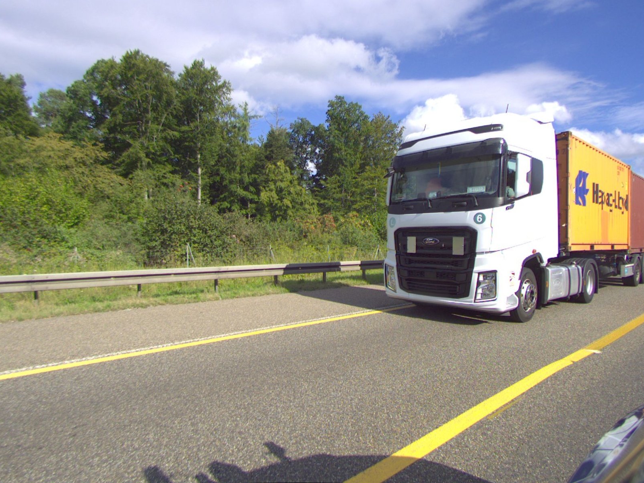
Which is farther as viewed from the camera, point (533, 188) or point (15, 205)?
point (15, 205)

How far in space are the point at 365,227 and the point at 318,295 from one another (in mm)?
20385

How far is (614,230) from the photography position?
38.5ft

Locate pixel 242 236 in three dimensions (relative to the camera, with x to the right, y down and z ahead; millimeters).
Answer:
(-3927, -230, 19361)

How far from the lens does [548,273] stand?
26.6ft

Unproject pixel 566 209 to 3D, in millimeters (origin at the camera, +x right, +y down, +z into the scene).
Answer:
(5431, -694, 9299)

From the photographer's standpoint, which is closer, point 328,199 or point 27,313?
point 27,313

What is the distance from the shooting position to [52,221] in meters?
18.0

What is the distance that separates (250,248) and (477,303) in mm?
14970

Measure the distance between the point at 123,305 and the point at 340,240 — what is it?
17966 millimetres

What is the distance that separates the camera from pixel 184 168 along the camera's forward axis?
62751mm

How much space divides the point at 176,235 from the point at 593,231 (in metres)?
15.4

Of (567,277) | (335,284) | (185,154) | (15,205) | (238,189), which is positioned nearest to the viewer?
(567,277)

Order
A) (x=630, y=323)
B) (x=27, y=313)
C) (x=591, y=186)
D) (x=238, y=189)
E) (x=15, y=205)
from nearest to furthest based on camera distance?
1. (x=27, y=313)
2. (x=630, y=323)
3. (x=591, y=186)
4. (x=15, y=205)
5. (x=238, y=189)

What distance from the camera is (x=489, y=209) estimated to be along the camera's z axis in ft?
22.9

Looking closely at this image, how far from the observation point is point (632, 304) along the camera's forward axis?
981cm

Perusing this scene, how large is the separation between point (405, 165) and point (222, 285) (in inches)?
260

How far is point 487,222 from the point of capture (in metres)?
6.97

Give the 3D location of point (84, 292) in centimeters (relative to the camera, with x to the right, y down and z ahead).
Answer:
(-590, 123, 958)

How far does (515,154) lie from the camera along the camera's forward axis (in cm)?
709

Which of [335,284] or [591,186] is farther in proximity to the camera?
[335,284]

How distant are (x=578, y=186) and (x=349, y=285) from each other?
632 centimetres

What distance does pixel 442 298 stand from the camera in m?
7.47
